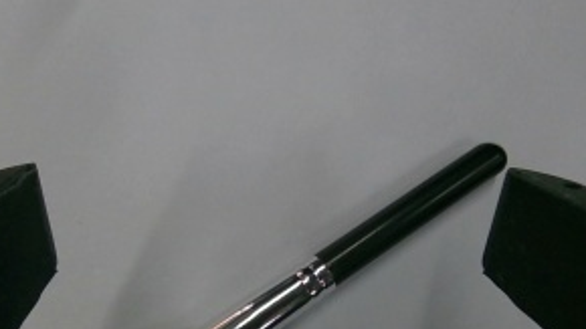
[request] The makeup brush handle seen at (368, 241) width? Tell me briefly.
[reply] The physical width of the makeup brush handle seen at (368, 241) comes out to 0.4 inches.
